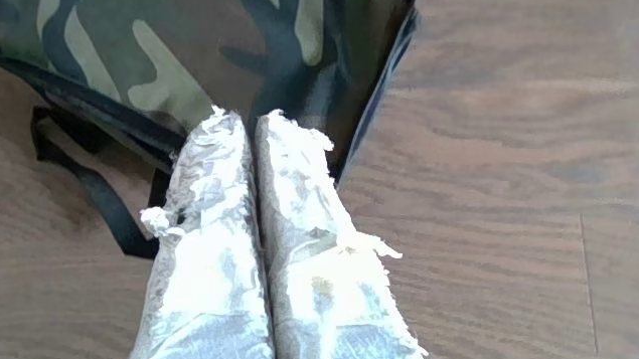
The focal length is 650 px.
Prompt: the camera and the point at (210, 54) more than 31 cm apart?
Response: yep

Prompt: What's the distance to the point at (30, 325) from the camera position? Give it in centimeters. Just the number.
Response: 59.2

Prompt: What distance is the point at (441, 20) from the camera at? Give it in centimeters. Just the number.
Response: 67.1

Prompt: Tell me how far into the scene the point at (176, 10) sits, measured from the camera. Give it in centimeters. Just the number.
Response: 47.3

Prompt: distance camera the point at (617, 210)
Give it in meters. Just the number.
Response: 0.664

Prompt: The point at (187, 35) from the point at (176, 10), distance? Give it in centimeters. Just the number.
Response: 2.1

